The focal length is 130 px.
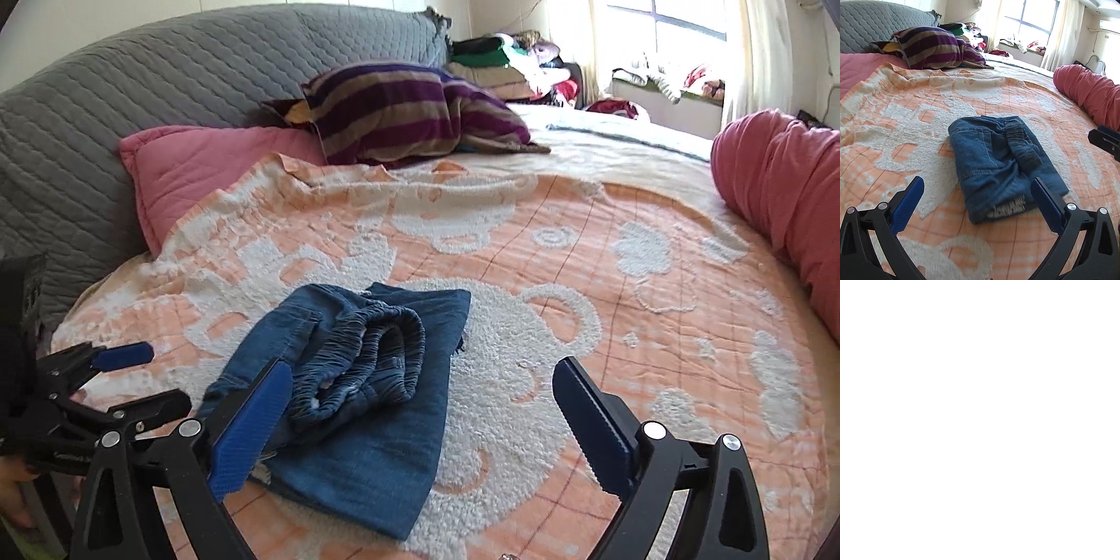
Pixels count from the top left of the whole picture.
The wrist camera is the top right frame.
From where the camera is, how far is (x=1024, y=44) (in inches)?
90.12

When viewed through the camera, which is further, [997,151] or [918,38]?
[918,38]

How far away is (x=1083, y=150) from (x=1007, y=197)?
0.360 metres

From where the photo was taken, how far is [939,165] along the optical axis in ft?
0.727

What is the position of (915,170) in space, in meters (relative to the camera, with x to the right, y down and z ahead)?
(-0.110, 0.052, 0.204)

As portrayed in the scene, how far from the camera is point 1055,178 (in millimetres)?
211

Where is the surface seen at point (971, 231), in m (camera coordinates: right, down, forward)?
(-0.011, 0.122, 0.145)

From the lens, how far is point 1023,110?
42.6cm

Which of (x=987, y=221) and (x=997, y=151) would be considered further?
(x=997, y=151)

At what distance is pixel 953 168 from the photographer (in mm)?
222

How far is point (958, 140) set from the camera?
0.213 meters

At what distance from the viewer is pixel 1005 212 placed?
0.520ft

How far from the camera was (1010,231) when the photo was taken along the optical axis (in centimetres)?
15.0

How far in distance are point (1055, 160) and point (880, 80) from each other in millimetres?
593

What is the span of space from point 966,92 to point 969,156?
1.093 ft

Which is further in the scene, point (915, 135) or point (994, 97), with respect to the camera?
point (994, 97)

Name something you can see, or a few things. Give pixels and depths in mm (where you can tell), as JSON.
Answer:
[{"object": "striped pillow", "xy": [940, 49], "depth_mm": 508}, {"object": "bed", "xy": [1021, 64], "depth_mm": 1182}, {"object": "orange-and-white fleecy blanket", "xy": [871, 133], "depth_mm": 236}, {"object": "grey headboard", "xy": [849, 26]}, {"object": "orange blanket", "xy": [871, 155], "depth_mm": 198}, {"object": "pants", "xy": [1000, 159], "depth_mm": 200}]

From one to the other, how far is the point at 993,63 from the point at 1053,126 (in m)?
0.814
